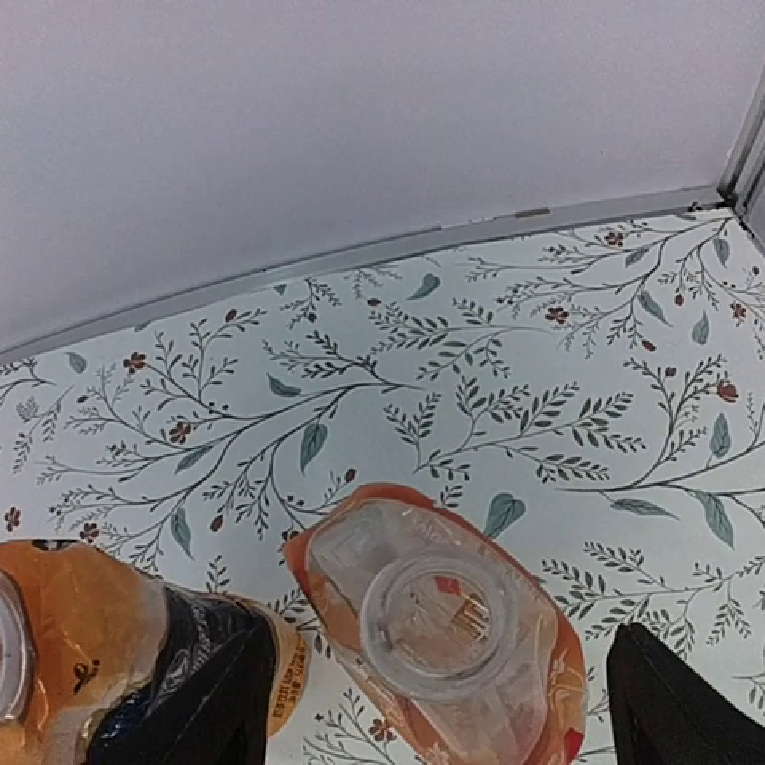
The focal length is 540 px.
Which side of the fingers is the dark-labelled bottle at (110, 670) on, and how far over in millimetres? About 73 millimetres to the left, I think.
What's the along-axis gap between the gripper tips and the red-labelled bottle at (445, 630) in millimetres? 28 millimetres ahead.
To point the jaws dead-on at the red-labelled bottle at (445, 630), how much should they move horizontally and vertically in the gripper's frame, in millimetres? It's 2 millimetres to the right and 27 millimetres down in the gripper's frame.
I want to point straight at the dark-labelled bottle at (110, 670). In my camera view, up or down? The gripper should go down.
